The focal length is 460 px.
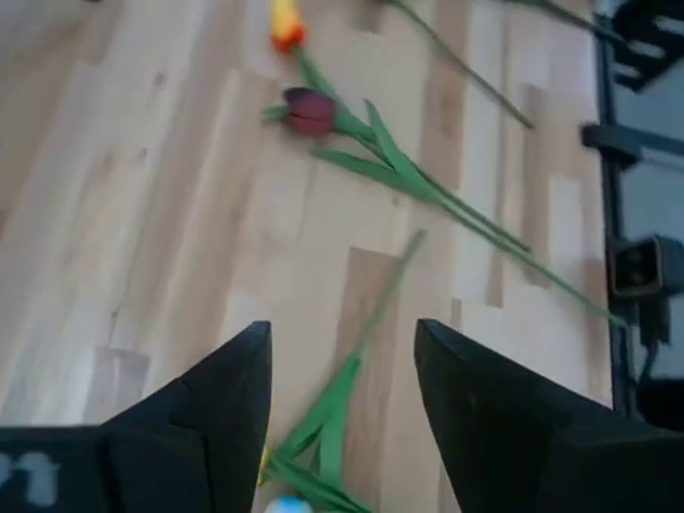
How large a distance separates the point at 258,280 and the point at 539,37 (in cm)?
39.9

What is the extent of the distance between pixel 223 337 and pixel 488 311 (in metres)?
0.216

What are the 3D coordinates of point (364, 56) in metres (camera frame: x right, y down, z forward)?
(0.020, -0.193, 0.448)

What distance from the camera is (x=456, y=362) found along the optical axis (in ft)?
0.276

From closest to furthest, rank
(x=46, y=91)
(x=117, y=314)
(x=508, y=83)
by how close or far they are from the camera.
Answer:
1. (x=117, y=314)
2. (x=46, y=91)
3. (x=508, y=83)

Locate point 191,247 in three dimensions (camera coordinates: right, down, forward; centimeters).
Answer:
(-11.8, -0.7, 35.4)

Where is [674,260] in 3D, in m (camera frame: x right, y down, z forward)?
(0.259, 0.003, 0.379)

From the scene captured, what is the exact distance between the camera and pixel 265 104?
0.408m

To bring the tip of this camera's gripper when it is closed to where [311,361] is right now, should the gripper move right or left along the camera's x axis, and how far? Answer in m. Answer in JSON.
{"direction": "left", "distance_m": 0.025}

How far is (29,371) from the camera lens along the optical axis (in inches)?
11.86

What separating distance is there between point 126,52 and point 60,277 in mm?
210

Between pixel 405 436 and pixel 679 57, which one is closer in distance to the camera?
pixel 405 436

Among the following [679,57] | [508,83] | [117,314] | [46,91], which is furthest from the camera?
[679,57]

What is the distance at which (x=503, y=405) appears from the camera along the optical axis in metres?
0.070

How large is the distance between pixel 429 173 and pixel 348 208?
0.086 m

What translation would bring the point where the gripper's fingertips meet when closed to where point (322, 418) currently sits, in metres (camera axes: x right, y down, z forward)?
(-0.016, 0.094, 0.214)

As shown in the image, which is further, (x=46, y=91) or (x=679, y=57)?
(x=679, y=57)

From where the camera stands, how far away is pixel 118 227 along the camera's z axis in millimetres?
346

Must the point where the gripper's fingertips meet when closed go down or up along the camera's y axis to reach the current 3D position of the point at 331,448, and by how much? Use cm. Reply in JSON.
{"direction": "down", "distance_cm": 11.2}

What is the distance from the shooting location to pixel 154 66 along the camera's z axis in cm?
39.7

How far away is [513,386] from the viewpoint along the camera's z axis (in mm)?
73

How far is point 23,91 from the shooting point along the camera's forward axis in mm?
363

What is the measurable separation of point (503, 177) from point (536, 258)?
0.263 feet

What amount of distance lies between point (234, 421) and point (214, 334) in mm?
283

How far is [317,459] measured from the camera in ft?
1.029

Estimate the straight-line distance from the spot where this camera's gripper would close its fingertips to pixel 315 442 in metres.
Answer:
0.237

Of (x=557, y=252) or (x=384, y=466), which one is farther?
(x=557, y=252)
